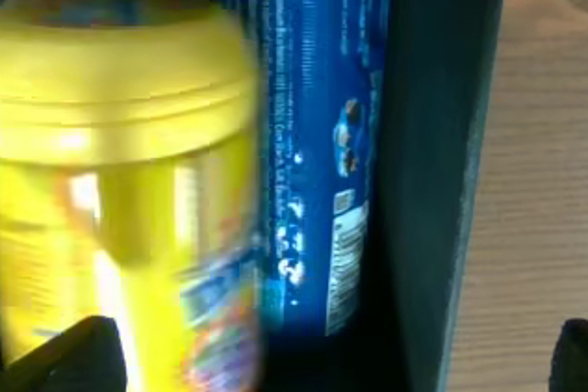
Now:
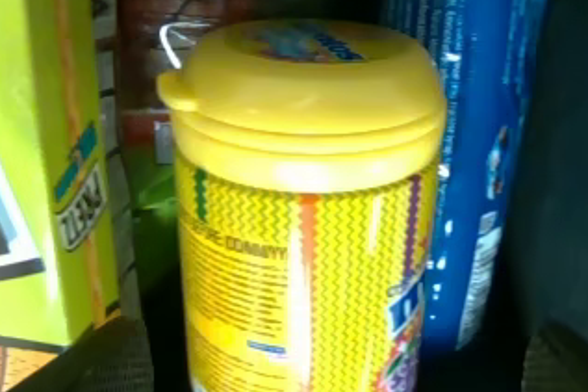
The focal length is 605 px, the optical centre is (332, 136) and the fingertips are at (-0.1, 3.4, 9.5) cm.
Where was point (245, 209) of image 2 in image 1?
[31, 187]
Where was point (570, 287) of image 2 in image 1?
[422, 263]
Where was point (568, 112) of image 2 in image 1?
[412, 82]
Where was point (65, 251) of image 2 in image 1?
out of view
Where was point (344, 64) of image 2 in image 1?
[125, 24]
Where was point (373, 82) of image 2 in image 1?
[158, 47]
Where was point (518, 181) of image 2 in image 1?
[379, 158]
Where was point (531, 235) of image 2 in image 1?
[396, 213]
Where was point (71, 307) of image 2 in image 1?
out of view
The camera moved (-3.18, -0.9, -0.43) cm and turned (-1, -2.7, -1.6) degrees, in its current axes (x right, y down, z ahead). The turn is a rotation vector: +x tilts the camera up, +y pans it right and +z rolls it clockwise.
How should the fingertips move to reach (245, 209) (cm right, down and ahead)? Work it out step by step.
Match in image 1: (31, 187)
Lens distortion: small
With the camera's turn undone = (31, 187) rotated by (1, 2.7, 1.6) degrees = (65, 168)
Shift in x = 65 − 245 = -180 px
Pixels from centre = 65 − 332 = -267 px
Depth = (focal length × move right − pixels from centre × move ahead) ÷ shift = (605 × (-3.18) − (-267) × (-0.43)) ÷ (-180) = (-1923.9 − 114.81) ÷ (-180) = -2038.71 ÷ (-180) = 11.3 cm
Right of the camera = (x − centre x) × depth ÷ focal length = (245 − 332) × 11.3 ÷ 605 = -1.6 cm
Down from the camera = (y − centre y) × depth ÷ focal length = (209 − 136) × 11.3 ÷ 605 = 1.4 cm
Offset = (right, down, depth) − fingertips = (-1.6, 1.4, 11.3) − (-0.1, 3.4, 9.5) = (-1.5, -2.0, 1.8) cm
Between the fingers? no
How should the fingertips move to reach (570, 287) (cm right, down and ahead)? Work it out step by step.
Match in image 1: (422, 263)
Lens distortion: small
With the camera's turn undone = (422, 263) rotated by (1, 2.7, 1.6) degrees = (448, 256)
Shift in x = 448 − 570 = -122 px
Pixels from centre = 448 − 332 = 116 px
Depth = (focal length × move right − pixels from centre × move ahead) ÷ shift = (605 × (-3.18) − 116 × (-0.43)) ÷ (-122) = (-1923.9 − (-49.88)) ÷ (-122) = -1874.02 ÷ (-122) = 15.4 cm
Right of the camera = (x − centre x) × depth ÷ focal length = (570 − 332) × 15.4 ÷ 605 = 6.1 cm
Down from the camera = (y − centre y) × depth ÷ focal length = (287 − 136) × 15.4 ÷ 605 = 3.8 cm
Offset = (right, down, depth) − fingertips = (6.1, 3.8, 15.4) − (-0.1, 3.4, 9.5) = (6.2, 0.4, 5.9) cm
Between the fingers? no
